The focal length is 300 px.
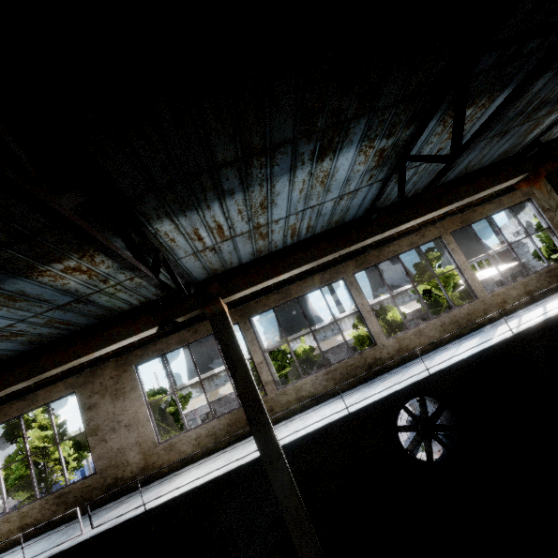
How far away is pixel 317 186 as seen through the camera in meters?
7.97

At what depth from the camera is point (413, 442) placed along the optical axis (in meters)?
9.56

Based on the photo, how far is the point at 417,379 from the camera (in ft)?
25.3

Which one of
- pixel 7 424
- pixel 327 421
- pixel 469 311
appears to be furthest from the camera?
pixel 7 424

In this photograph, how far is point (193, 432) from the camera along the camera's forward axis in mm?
9391

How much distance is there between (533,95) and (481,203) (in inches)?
158

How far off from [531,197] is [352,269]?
7801 millimetres

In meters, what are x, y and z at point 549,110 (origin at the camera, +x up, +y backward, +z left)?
(5.37, -9.83, -8.58)

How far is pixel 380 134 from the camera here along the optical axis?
700 cm

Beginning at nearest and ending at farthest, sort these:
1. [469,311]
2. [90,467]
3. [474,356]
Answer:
[474,356], [469,311], [90,467]

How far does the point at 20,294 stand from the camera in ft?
22.1

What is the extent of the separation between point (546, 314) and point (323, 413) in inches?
270

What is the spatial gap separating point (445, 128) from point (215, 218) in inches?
255

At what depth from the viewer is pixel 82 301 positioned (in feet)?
27.3

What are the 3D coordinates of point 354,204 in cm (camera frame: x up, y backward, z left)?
(249, -1022, -252)

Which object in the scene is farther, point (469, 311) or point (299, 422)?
point (469, 311)

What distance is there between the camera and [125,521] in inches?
261

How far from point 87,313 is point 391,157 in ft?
33.0

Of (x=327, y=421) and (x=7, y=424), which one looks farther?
(x=7, y=424)

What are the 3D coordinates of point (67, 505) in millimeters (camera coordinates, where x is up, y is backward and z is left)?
(-6790, -8764, 6347)

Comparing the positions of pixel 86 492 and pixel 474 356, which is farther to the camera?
pixel 86 492

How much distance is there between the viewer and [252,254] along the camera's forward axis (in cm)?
1048

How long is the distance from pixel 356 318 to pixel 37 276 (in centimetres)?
2443
